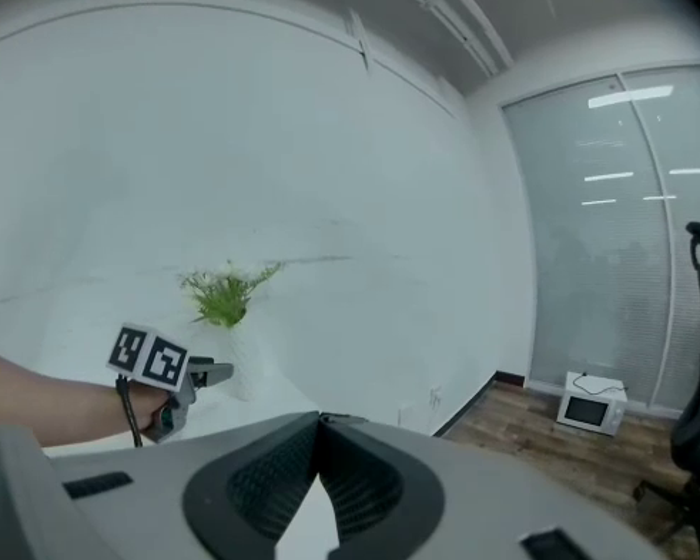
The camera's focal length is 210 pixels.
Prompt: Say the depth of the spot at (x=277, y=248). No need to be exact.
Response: 23 inches

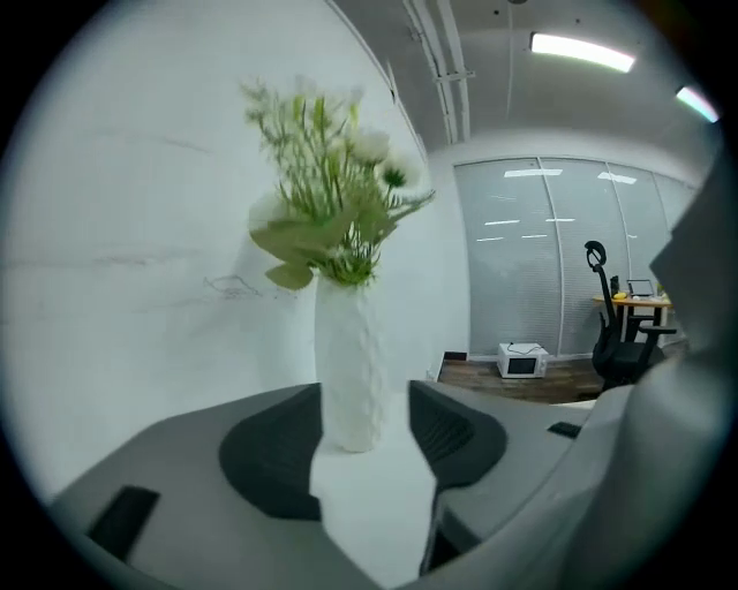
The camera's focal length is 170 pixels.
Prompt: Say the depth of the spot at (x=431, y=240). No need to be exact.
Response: 55 inches

